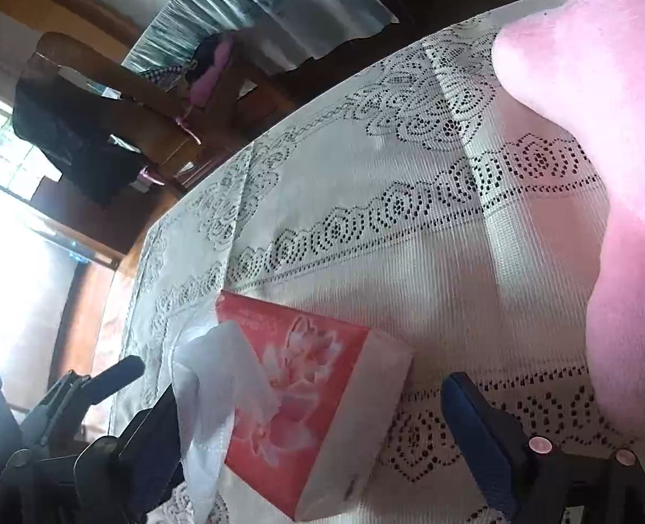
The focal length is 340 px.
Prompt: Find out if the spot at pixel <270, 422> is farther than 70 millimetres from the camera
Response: yes

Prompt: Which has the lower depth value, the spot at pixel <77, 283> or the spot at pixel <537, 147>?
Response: the spot at pixel <537, 147>

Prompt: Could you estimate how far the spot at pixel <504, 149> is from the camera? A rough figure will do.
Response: 159 millimetres

